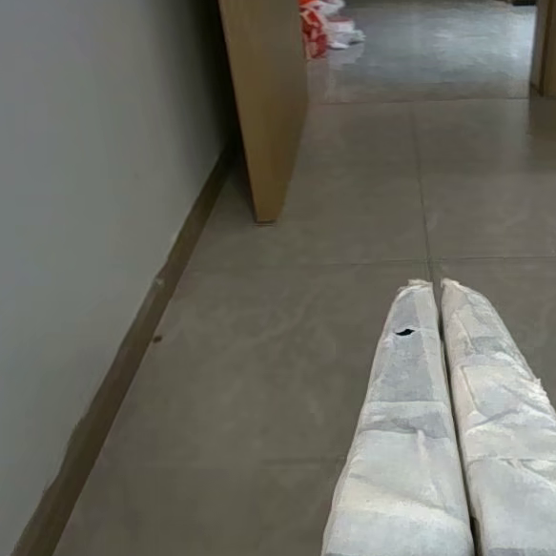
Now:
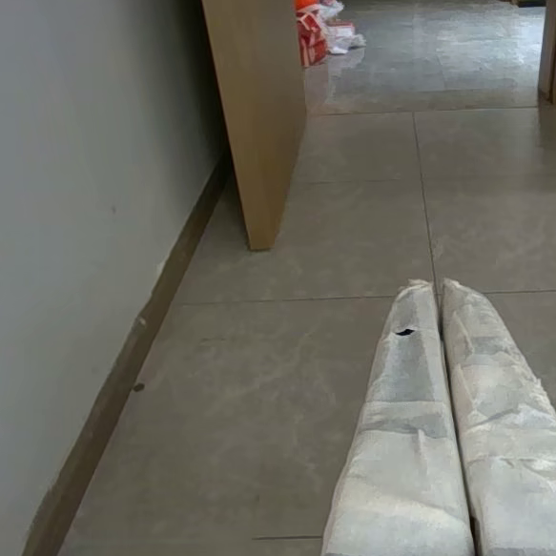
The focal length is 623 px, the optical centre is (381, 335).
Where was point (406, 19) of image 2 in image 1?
[405, 17]
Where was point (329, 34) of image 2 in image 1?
[330, 29]
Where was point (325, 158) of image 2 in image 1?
[326, 143]
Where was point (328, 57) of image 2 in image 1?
[329, 51]
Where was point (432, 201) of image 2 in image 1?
[427, 181]
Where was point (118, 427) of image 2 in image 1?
[139, 372]
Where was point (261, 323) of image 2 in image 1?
[268, 286]
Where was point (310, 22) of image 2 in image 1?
[312, 17]
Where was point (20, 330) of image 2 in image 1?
[59, 271]
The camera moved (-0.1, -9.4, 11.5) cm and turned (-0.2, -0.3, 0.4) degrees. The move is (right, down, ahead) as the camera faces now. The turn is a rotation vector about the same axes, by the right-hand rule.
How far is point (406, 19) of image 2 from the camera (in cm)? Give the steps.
In image 1: (405, 17)
Lens distortion: small
With the camera's turn undone = (405, 17) rotated by (0.2, 0.3, -0.4) degrees = (406, 14)
Disparity in y = 14 - 19 = -5 px, too small to triangulate
Estimated depth ≈ 362.8 cm
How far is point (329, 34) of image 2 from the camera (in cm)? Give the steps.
In image 1: (330, 29)
Lens distortion: small
With the camera's turn undone = (330, 29) rotated by (0.2, 0.3, -0.4) degrees = (331, 27)
Disparity in y = 27 - 34 = -7 px, too small to triangulate
Estimated depth ≈ 304.3 cm
